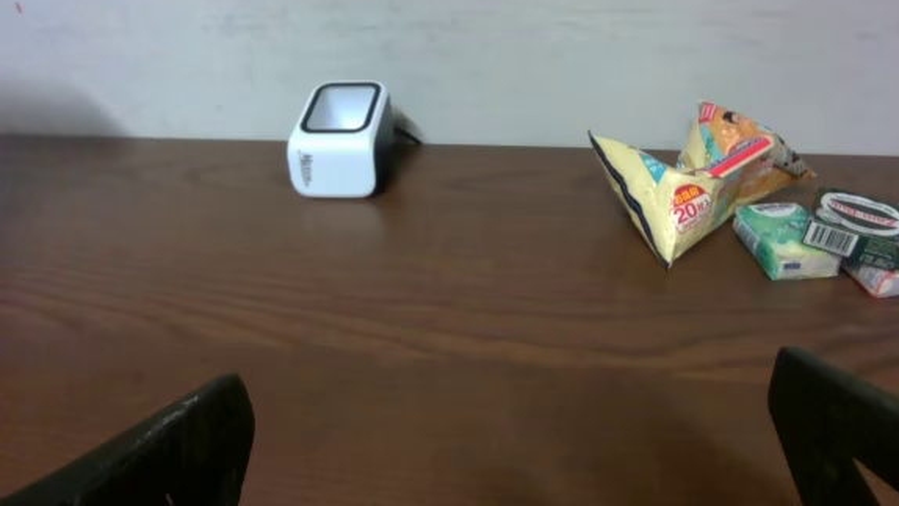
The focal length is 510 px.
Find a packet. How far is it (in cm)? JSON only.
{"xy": [771, 224], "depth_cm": 40.7}
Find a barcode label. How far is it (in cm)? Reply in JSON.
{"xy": [826, 238], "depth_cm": 37.1}
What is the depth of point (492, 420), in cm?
28.9
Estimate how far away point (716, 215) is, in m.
0.43
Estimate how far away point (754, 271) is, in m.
0.40
